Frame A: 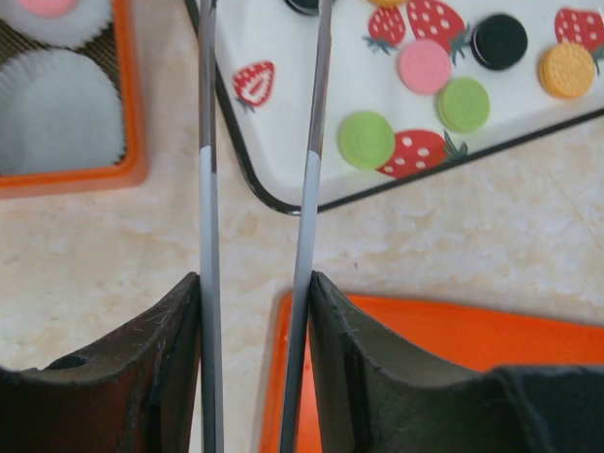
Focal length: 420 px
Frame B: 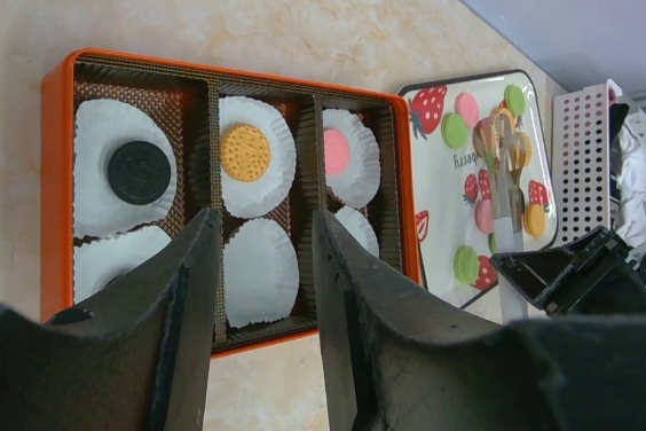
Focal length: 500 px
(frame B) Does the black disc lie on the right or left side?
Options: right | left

left

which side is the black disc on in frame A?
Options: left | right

right

